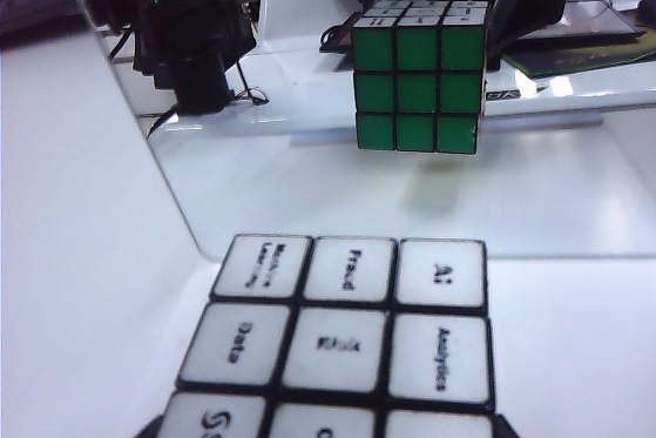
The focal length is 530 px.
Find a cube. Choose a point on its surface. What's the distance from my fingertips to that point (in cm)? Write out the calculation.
Where the fingertips would meet: at (332, 423), depth ≈ 9.6 cm
Cube: at (371, 32), depth ≈ 21.6 cm
Ahead = object depth − fingertip depth = 21.6 − 9.6 = 12.0 cm
Right of the fingertips ≈ 0.5 cm
Down from the fingertips ≈ -11.1 cm
Distance = √(ahead² + right² + down²) = √(12.0² + 0.5² + (-11.1)²) = 16.4 cm
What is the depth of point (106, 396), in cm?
19.2
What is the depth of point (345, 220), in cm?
23.5
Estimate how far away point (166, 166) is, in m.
0.287
